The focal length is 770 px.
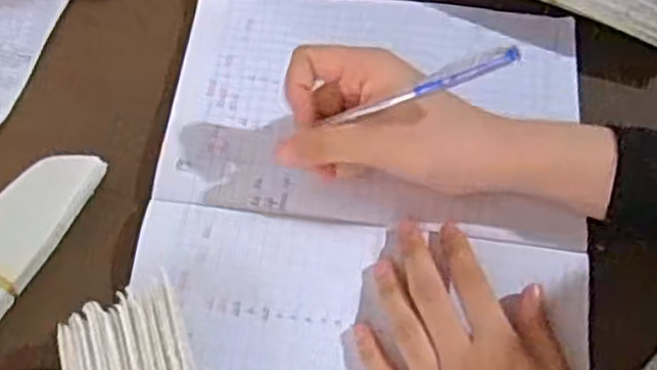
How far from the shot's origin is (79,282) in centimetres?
42.5

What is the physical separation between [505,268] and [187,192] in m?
0.19

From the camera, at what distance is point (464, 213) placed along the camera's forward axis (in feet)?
1.49

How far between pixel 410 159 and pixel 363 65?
0.06m

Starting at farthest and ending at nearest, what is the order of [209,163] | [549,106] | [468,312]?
[549,106] → [209,163] → [468,312]

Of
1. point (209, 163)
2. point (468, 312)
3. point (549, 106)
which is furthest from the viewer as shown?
point (549, 106)

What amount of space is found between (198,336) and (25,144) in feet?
0.56

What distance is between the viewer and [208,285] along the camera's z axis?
0.42m

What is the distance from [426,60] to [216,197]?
0.17 meters

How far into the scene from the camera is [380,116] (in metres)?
0.41

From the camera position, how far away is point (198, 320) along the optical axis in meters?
0.42

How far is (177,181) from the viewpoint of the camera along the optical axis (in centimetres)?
45.3

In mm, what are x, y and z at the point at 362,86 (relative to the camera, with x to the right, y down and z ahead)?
(17, -52, 416)

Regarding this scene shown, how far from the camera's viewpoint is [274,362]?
41.3cm

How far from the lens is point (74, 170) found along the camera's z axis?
1.437 ft

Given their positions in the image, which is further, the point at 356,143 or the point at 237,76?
the point at 237,76

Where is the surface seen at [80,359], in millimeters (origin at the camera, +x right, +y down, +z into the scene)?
(-122, 86, 366)

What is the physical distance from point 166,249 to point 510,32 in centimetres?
26.6

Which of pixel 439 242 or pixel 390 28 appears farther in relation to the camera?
pixel 390 28

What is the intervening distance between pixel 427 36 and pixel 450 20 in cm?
1.7

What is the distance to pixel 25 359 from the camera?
0.40 m

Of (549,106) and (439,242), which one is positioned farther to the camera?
(549,106)

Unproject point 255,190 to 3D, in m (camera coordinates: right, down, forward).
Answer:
(-0.043, 0.003, 0.454)
